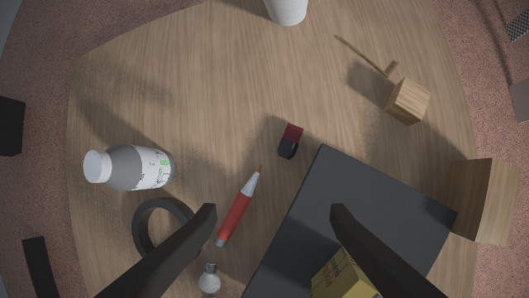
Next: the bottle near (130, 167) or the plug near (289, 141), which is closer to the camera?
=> the bottle
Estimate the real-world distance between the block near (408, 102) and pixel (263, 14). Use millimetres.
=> 217 mm
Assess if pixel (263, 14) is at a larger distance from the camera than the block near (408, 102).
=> yes
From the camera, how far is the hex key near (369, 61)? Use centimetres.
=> 25.2 cm
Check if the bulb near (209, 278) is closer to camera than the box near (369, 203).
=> no
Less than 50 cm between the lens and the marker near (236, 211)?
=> yes
